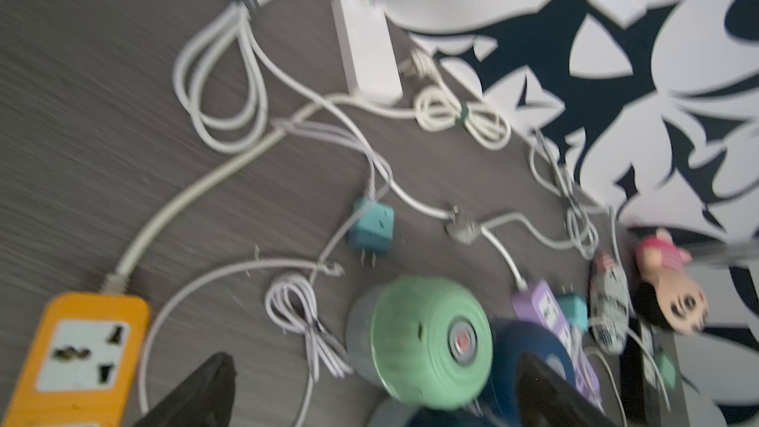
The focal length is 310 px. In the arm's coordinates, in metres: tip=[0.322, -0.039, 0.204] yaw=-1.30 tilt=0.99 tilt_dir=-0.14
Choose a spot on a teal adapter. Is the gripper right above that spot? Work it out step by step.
Teal adapter: at (370, 225)
Spot straight below the gripper: (244, 352)
Offset right in the image: about 0.100 m
Offset up in the image: about 0.107 m
Image right, in the arm's axes = (cos(yaw), sin(yaw)) = (cos(-1.30), sin(-1.30)) = (0.267, -0.964)
Image up, in the arm's axes = (-sin(yaw), cos(yaw)) = (0.964, 0.267)
Move = offset right * image right + offset up * image up = 0.100 * (0.267, -0.964) + 0.107 * (0.964, 0.267) = (0.130, -0.068) m
New position = tip + move = (0.322, -0.039) + (0.130, -0.068) = (0.452, -0.107) m
Distance to move = sqrt(0.130^2 + (-0.068)^2) = 0.147 m
Lined up (within 0.02 m)? 0.147 >= 0.02, so no
